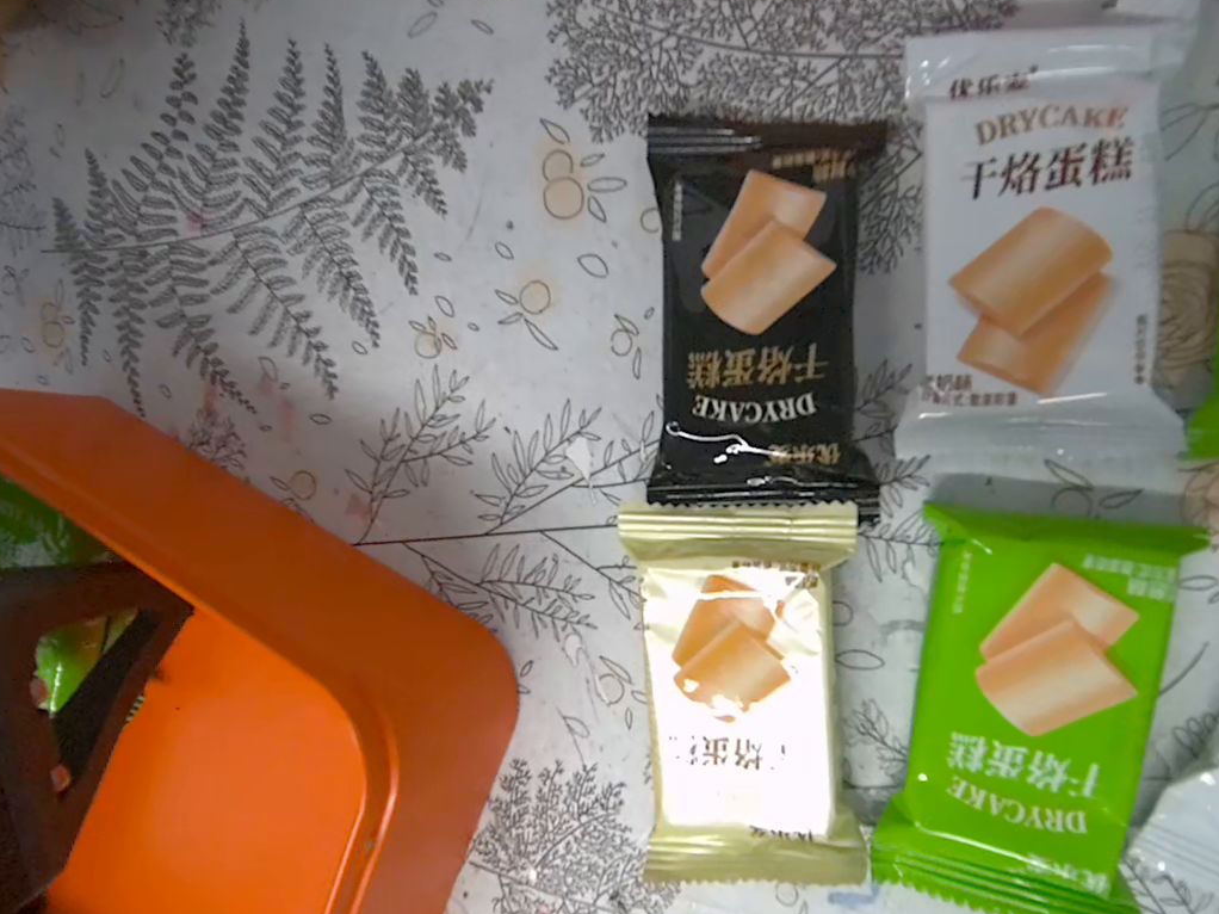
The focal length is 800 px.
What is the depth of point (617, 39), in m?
0.196
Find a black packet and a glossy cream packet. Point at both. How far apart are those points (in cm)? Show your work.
Black packet: pixel (754, 443), depth ≈ 17.7 cm
Glossy cream packet: pixel (754, 816), depth ≈ 18.5 cm
Difference in the image plane ≈ 7.9 cm
Depth difference = 18.5 − 17.7 = 0.8 cm
Distance = √(difference in the image plane² + depth difference²) = √(7.9² + 0.8²) = 7.9 cm
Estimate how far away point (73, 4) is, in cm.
24.5
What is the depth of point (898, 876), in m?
0.181
